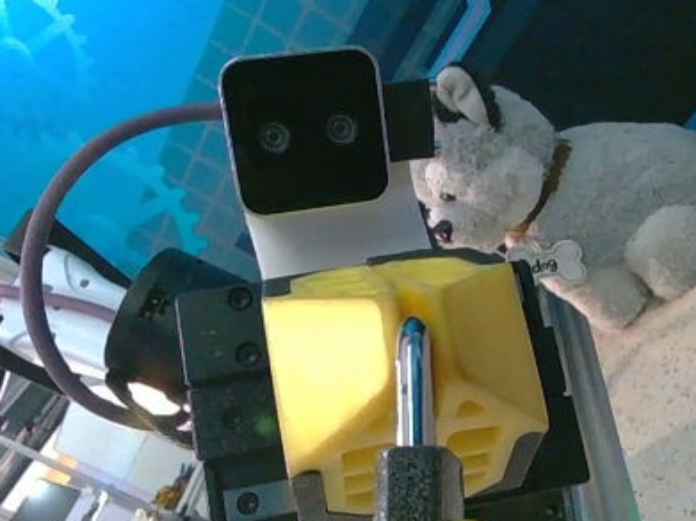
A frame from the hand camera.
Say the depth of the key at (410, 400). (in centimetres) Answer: 9.9
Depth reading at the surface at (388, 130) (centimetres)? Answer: 19.4
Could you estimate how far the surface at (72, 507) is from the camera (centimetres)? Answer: 344.7
